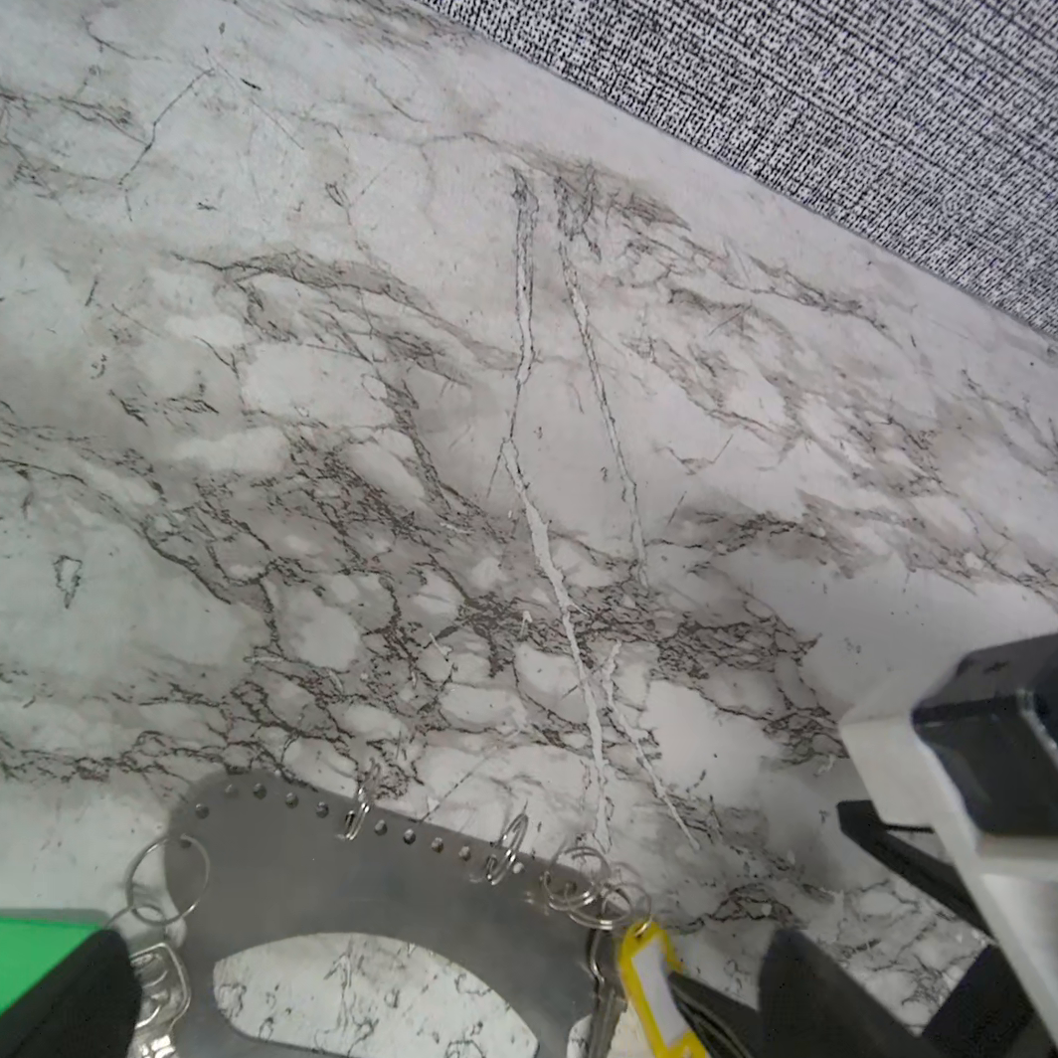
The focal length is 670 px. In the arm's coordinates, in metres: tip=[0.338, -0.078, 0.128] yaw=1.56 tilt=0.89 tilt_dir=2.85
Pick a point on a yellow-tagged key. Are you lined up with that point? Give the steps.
Yellow-tagged key: pixel (600, 1017)
Going straight down, the gripper lands at: (302, 920)
Offset right in the image: about 0.101 m
Offset up in the image: about -0.030 m
Image right, in the arm's axes = (cos(yaw), sin(yaw)) = (cos(1.56), sin(1.56)) = (0.011, 1.000)
Image up, in the arm's axes = (-sin(yaw), cos(yaw)) = (-1.000, 0.011)
Move = offset right * image right + offset up * image up = 0.101 * (0.011, 1.000) + (-0.030) * (-1.000, 0.011) = (0.031, 0.101) m
New position = tip + move = (0.338, -0.078) + (0.031, 0.101) = (0.369, 0.023) m
Length of the move = sqrt(0.031^2 + 0.101^2) = 0.106 m
Lined up (within 0.02 m)? 0.106 >= 0.02, so no
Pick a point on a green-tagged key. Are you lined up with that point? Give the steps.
Green-tagged key: pixel (160, 1040)
Going straight down, the gripper lands at: (302, 920)
Offset right in the image: about -0.037 m
Offset up in the image: about -0.027 m
Image right, in the arm's axes = (cos(yaw), sin(yaw)) = (cos(1.56), sin(1.56)) = (0.011, 1.000)
Image up, in the arm's axes = (-sin(yaw), cos(yaw)) = (-1.000, 0.011)
Move = offset right * image right + offset up * image up = -0.037 * (0.011, 1.000) + (-0.027) * (-1.000, 0.011) = (0.027, -0.037) m
New position = tip + move = (0.338, -0.078) + (0.027, -0.037) = (0.365, -0.115) m
Length of the move = sqrt(0.027^2 + (-0.037)^2) = 0.046 m
Lined up (within 0.02 m)? 0.046 >= 0.02, so no
